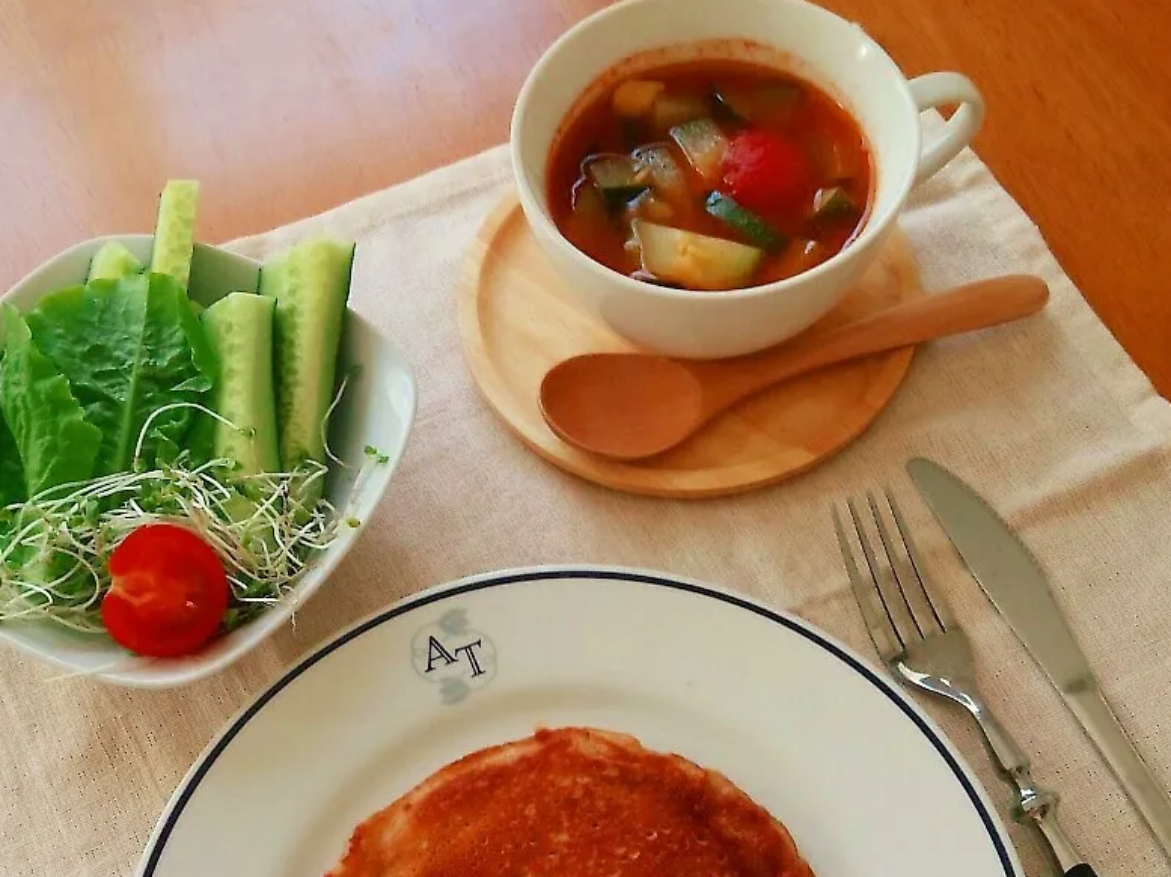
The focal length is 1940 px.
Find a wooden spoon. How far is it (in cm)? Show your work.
Location: (712, 389)
Endpoints: (549, 421), (1046, 290)
Span in pixels = sqrt((1046 - 549)**2 + (421 - 290)**2) = 514 px
Real span ~ 15.7 cm
Depth = focal length * real span / span in pixels = 1940 * 15.7 / 514 = 59.3 cm
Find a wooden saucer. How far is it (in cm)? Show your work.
Location: (730, 445)
Endpoints: (458, 327), (874, 418)
Span in pixels = sqrt((874 - 458)**2 + (418 - 327)**2) = 426 px
Real span ~ 13.2 cm
Depth = focal length * real span / span in pixels = 1940 * 13.2 / 426 = 60.1 cm
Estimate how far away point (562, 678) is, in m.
0.54
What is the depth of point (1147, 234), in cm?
63.3
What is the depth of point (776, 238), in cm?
57.6
